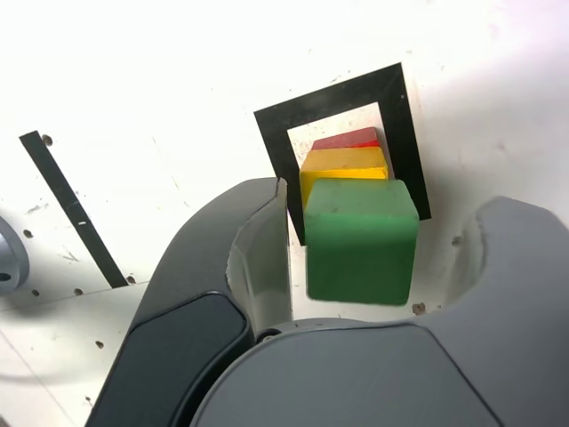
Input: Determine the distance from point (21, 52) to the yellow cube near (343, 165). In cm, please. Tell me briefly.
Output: About 24.7cm.
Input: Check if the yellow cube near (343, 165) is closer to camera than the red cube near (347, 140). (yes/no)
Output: yes
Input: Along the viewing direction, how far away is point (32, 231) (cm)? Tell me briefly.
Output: Roughly 31.3cm.
